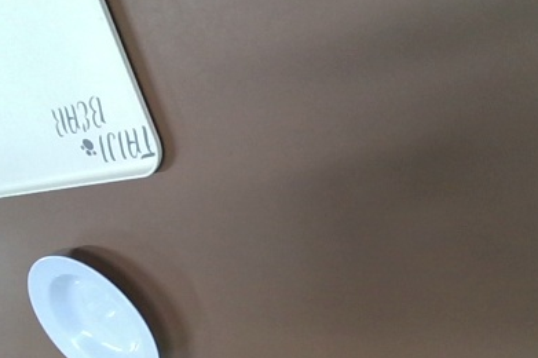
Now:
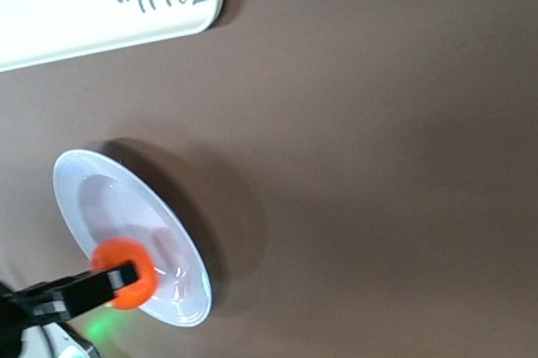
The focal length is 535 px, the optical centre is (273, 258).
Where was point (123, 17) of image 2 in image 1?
[90, 164]
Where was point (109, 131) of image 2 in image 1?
[75, 241]
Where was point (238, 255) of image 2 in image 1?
[179, 329]
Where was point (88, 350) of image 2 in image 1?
out of view
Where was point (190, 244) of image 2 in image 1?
[142, 322]
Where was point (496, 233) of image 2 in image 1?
[345, 295]
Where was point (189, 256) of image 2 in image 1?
[141, 332]
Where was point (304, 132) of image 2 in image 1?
[220, 237]
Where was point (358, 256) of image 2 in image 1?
[265, 320]
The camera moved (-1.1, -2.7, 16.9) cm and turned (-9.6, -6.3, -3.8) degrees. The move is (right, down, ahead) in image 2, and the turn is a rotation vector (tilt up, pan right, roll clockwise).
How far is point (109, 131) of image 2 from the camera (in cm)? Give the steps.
Match in image 1: (75, 241)
Lens distortion: small
Corrected for the turn = (75, 241) rotated by (9.6, 6.3, 3.8) degrees = (141, 141)
Parallax in x = 141 - 109 = 32 px
Pixels from centre = 141 - 273 = -132 px
Depth = (focal length × move right - pixels from centre × move ahead) / parallax = (535 × (-1.1) - (-132) × 16.9) / 32 = (-588.5 - (-2230.8)) / 32 = 1642.3 / 32 = 51.3 cm
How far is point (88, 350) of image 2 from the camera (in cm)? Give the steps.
Match in image 1: out of view, so can't triangulate
Depth by eye ≈ 99.2 cm
